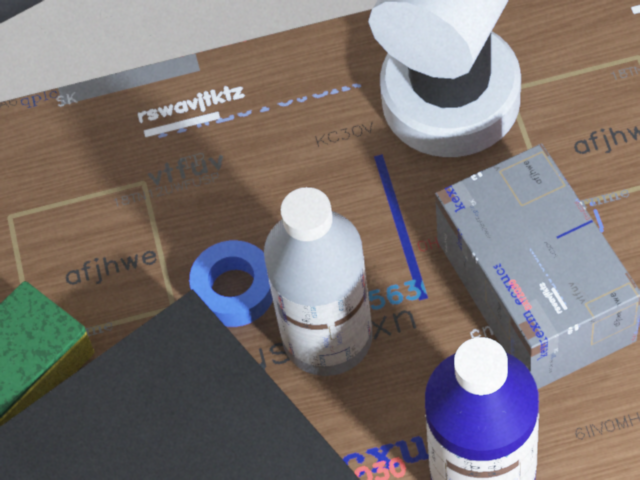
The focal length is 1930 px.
1. Depth to pixel 265,376, please. A rough figure will do. Reply in plain English.
Pixel 265,376 is at a depth of 1.2 m.
2. Check whether the distance from the camera to the box at 537,266 exceeds 0.7 m.
yes
3. What is the distance between the camera and the bottle at 318,285? A rough figure will do. Reply in plain English.
From the lens, the bottle at 318,285 is about 1.2 m away.
4. Range to pixel 401,19? A rough figure will do. Reply in plain English.
Relative to the camera, pixel 401,19 sits at a depth of 1.3 m.
5. Give me the range from the camera to pixel 494,394. A rough figure will do. Reply in plain English.
The range from the camera to pixel 494,394 is 1.1 m.
